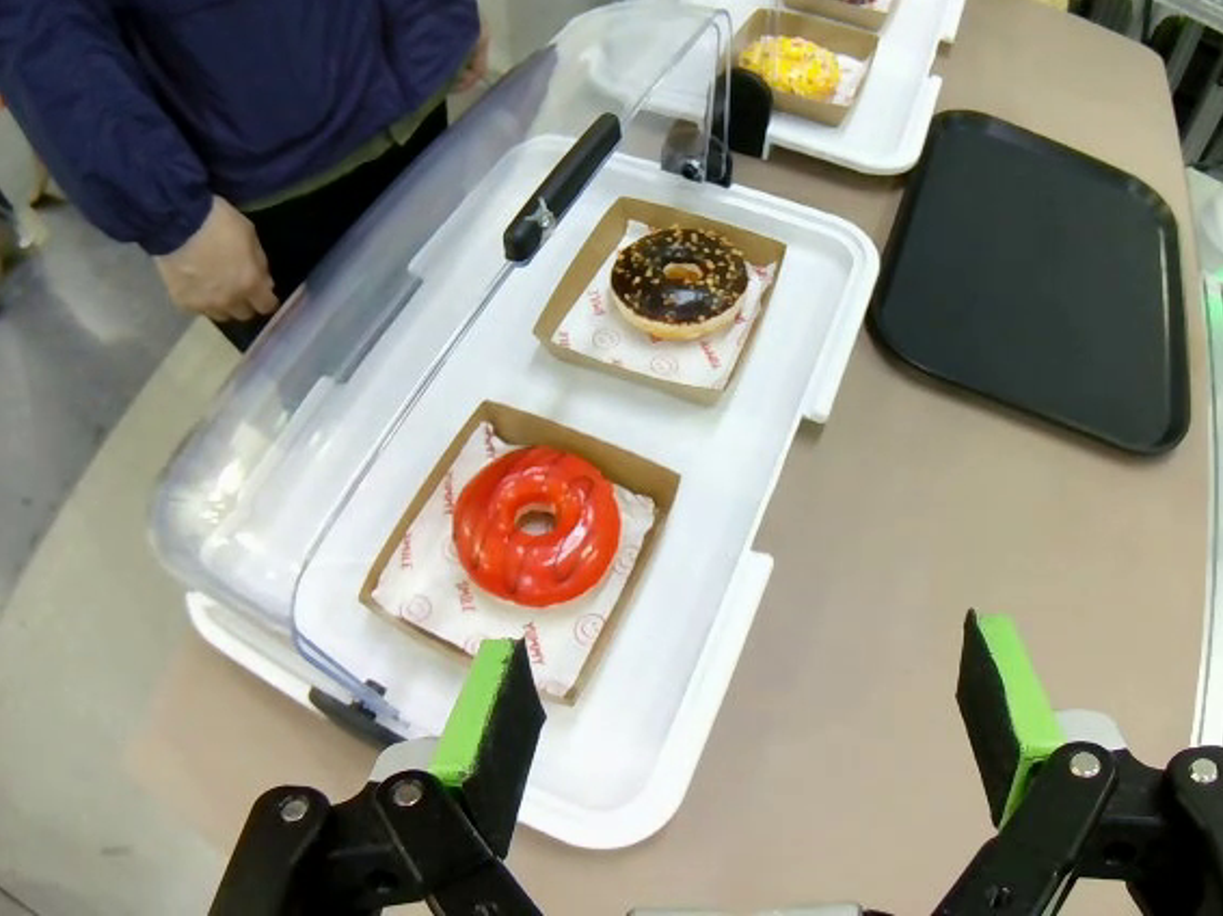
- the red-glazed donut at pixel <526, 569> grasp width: 9 cm
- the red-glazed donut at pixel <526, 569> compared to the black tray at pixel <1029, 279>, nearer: The red-glazed donut
